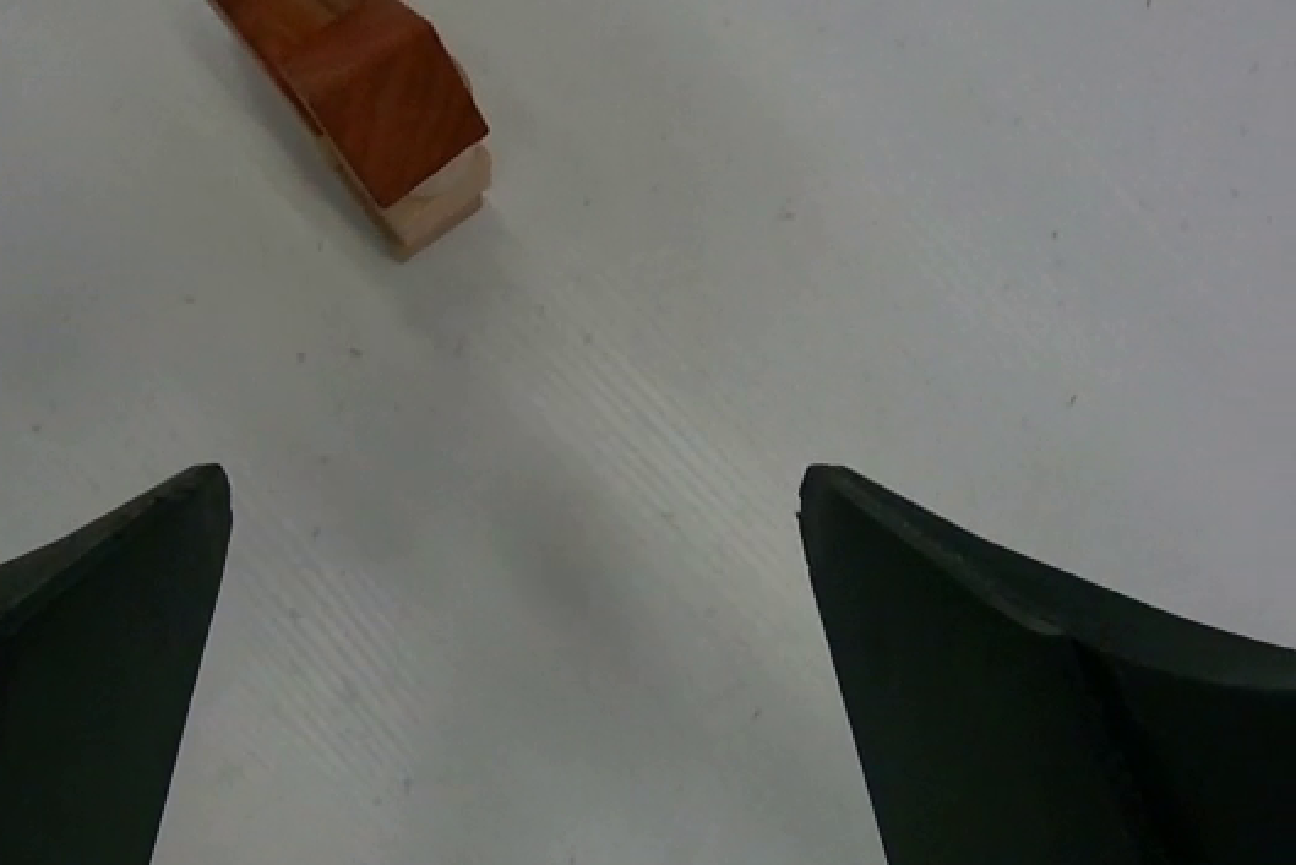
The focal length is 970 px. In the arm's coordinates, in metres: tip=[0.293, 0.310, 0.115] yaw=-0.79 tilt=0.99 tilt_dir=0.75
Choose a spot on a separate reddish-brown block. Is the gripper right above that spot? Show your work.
Separate reddish-brown block: pixel (378, 82)
Spot straight below the gripper: (507, 459)
Error right in the picture ≈ -0.028 m
Error up in the picture ≈ 0.076 m
Picture right, in the arm's axes = (cos(yaw), sin(yaw)) = (cos(-0.79), sin(-0.79)) = (0.704, -0.710)
Picture up, in the arm's axes = (-sin(yaw), cos(yaw)) = (0.710, 0.704)
Move = error right × picture right + error up × picture up = -0.028 × (0.704, -0.710) + 0.076 × (0.710, 0.704) = (0.034, 0.073) m
New position = tip + move = (0.293, 0.310) + (0.034, 0.073) = (0.327, 0.383) m
Distance to move = √(0.034² + 0.073²) = 0.081 m
Lined up (within 0.02 m)? 0.081 ≥ 0.02, so no
